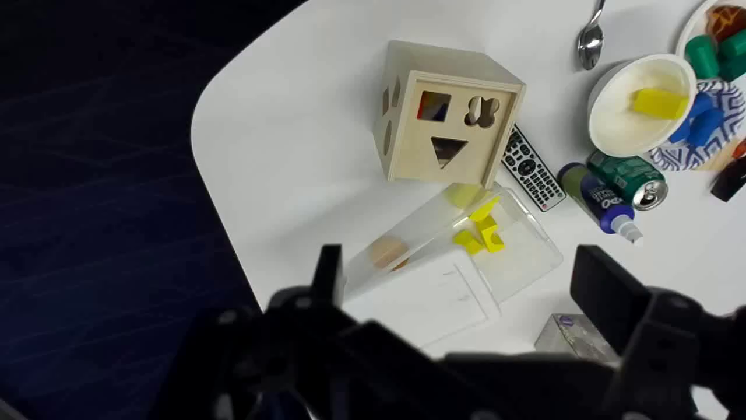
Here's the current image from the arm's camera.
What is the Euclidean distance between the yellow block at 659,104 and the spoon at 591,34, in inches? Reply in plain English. A string stretched from the yellow block at 659,104 to the spoon at 591,34 would measure 5.7 inches.
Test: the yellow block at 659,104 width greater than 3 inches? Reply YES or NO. NO
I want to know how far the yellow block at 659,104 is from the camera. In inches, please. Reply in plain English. The yellow block at 659,104 is at a depth of 24.5 inches.
